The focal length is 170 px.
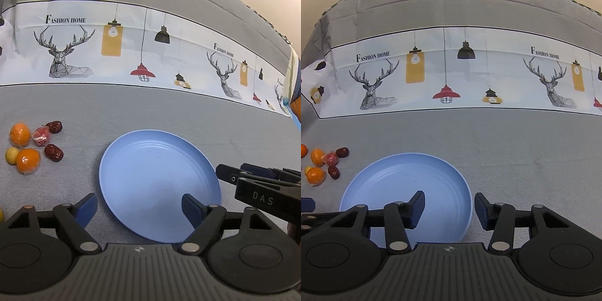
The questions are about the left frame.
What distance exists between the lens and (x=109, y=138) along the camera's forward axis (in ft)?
1.012

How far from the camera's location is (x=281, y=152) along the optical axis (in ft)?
1.652

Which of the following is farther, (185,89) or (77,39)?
(185,89)

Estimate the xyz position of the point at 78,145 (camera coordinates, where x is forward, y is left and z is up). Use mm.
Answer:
(278, 122, 9)

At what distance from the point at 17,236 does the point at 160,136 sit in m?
0.289

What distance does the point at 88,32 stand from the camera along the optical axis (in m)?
0.415

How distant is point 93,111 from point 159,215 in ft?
0.796

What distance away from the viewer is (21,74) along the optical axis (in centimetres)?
34.0

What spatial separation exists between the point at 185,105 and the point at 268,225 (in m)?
0.433

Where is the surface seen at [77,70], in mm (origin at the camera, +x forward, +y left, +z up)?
(419, 205, 231)

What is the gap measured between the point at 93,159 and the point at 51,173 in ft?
0.241

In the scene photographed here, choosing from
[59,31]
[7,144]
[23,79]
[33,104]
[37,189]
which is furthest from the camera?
[59,31]

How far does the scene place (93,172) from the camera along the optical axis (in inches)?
9.94

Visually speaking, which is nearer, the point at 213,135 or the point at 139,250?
the point at 139,250

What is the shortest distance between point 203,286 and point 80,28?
1.963ft

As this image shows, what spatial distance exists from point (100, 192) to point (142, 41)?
19.30 inches

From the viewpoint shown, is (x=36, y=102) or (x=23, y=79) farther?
(x=23, y=79)

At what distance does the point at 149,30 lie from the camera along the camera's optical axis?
47.4cm

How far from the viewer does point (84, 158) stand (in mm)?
265

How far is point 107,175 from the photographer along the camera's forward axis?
0.244 metres

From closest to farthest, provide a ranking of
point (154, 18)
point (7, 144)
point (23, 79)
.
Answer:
point (7, 144)
point (23, 79)
point (154, 18)

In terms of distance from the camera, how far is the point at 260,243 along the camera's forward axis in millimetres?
54

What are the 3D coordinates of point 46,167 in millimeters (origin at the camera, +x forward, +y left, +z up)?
(231, 161, -25)
